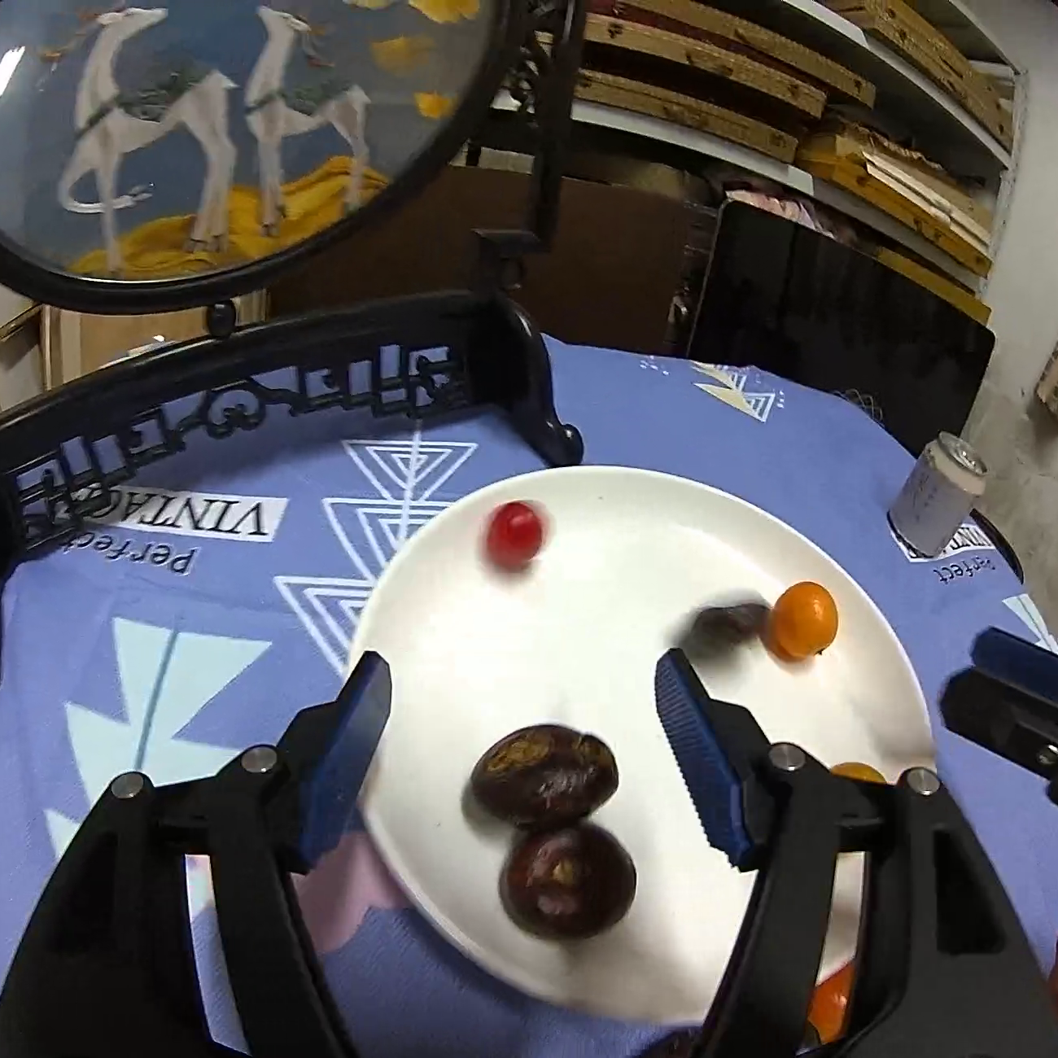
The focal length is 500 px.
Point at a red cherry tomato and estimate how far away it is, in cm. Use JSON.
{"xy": [517, 523], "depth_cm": 21.7}
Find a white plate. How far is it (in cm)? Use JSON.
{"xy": [485, 652], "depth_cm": 20.2}
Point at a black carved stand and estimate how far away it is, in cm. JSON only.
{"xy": [462, 336], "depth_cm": 29.7}
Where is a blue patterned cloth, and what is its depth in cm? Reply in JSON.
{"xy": [173, 637], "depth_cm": 18.2}
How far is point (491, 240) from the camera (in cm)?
25.9
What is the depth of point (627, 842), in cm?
15.2
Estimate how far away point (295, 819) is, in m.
0.062
